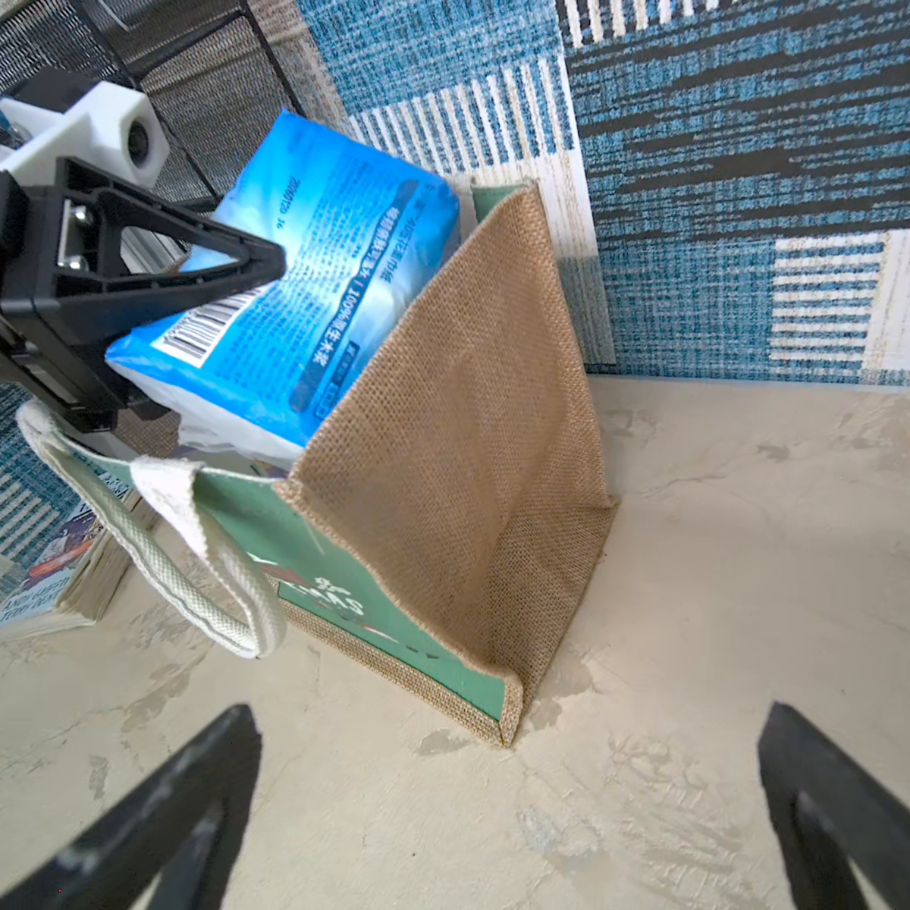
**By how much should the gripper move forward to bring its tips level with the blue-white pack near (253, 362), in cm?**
approximately 13.0 cm

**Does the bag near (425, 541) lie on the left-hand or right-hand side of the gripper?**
left

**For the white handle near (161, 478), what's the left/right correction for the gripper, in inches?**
4.9 in to the left

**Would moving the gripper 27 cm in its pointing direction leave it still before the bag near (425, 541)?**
no

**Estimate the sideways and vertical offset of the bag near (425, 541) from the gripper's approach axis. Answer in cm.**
3.9 cm to the left / 4.6 cm down

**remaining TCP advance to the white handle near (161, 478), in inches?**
approximately 3.6 in

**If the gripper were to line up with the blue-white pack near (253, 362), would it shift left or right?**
left

